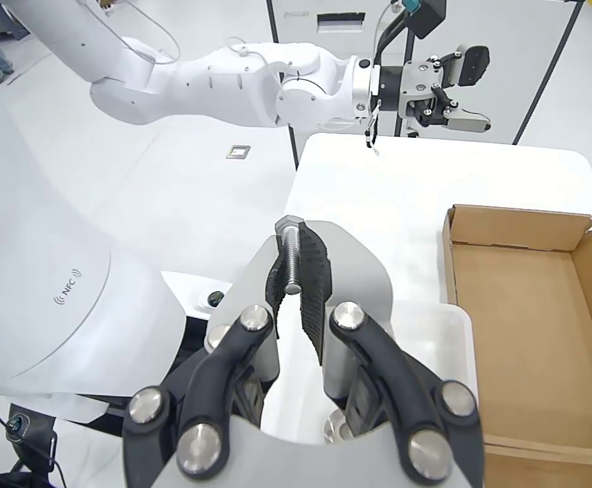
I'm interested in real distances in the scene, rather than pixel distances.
1. Judging from the image, how far is the spot at (80, 67) from the spot at (454, 435)? A rough figure will do.
61cm
2. Given the spot at (20, 0) and the spot at (128, 167), return the one closer to the camera.
the spot at (20, 0)
3. What is the depth value of the spot at (80, 67)? A rough figure will do.
46cm
4. Please compute the straight-line distance between the spot at (20, 0) and the spot at (128, 167). A rough figure will do.
164cm
5. Which is farther away in this picture, the spot at (124, 351) or the spot at (570, 45)?
the spot at (570, 45)
6. quick check: the spot at (454, 435) or the spot at (156, 284) closer to cam?
the spot at (454, 435)
